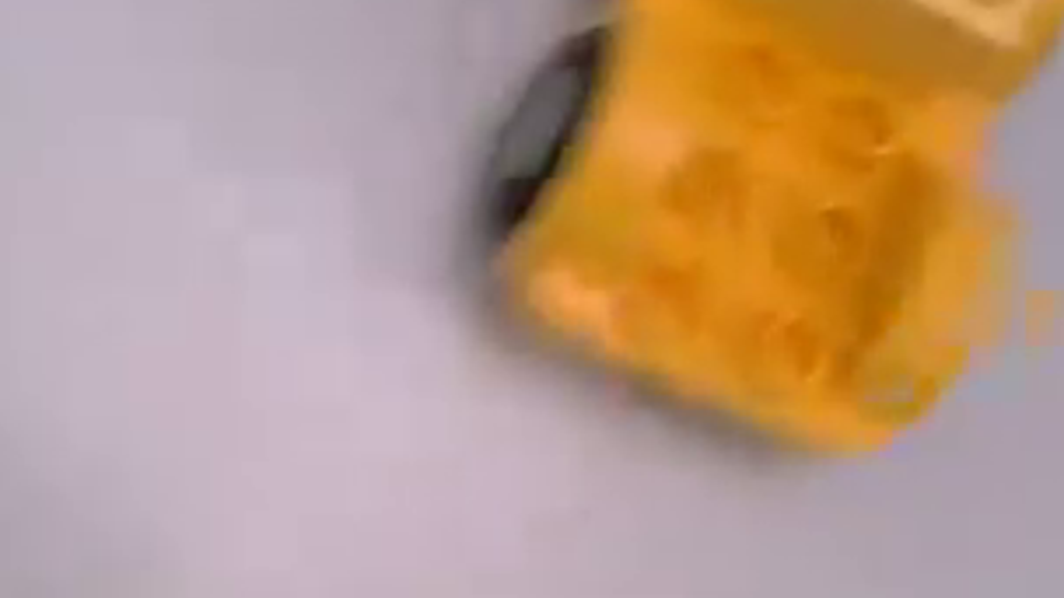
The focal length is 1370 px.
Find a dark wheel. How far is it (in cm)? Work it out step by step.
Pixel: (544, 120)
Opposite edges: (486, 234), (586, 34)
Apparent span = √((586 - 486)² + (234 - 34)²) = 224 px
Actual span ≈ 2.8 cm
Distance from the camera = focal length × actual span / apparent span = 1370 × 2.8 / 224 = 17.1 cm
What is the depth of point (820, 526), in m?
0.184
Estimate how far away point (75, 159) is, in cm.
16.5
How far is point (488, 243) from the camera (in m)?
0.178
